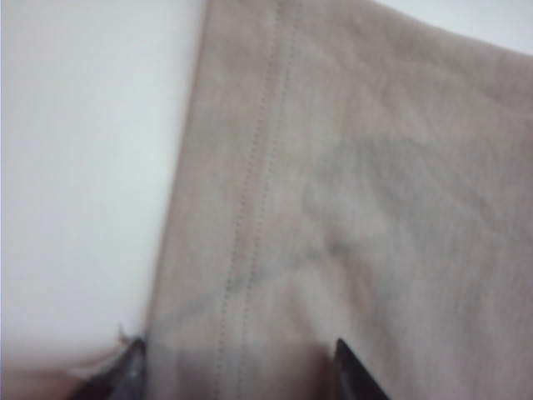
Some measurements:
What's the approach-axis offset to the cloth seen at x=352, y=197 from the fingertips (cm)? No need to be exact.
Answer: 5 cm
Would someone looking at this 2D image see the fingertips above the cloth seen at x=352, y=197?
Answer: no
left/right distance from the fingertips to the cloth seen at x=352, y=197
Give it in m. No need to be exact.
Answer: 0.04 m to the right
